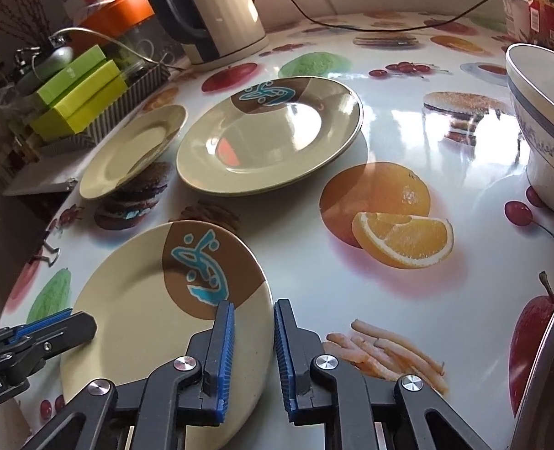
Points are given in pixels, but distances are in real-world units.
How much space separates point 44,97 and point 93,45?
0.172 metres

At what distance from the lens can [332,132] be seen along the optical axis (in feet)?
0.588

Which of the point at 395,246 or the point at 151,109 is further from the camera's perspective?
the point at 151,109

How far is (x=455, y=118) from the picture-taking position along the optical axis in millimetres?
174

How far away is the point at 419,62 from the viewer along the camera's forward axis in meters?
0.241

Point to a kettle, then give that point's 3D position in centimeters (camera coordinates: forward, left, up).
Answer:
(214, 2), at (31.0, 8.1, 32.8)

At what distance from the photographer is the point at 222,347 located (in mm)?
89

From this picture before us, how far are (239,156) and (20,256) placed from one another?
1043 millimetres

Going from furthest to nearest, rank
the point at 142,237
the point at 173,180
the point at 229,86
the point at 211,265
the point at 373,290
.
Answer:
1. the point at 229,86
2. the point at 173,180
3. the point at 142,237
4. the point at 211,265
5. the point at 373,290

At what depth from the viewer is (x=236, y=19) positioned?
34.3cm

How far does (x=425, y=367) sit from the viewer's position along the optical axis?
0.094 metres

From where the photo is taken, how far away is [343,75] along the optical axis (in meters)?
0.256

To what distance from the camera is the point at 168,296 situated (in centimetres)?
14.9

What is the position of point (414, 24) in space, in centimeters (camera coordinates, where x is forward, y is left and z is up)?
(33.4, -23.5, 32.8)

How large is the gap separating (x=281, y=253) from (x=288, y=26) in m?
0.527

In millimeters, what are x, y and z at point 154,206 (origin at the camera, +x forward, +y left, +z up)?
(212, 99, 15)

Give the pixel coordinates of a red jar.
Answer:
(543,2)

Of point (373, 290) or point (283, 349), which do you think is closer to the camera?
point (283, 349)

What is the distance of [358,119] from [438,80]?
0.133m
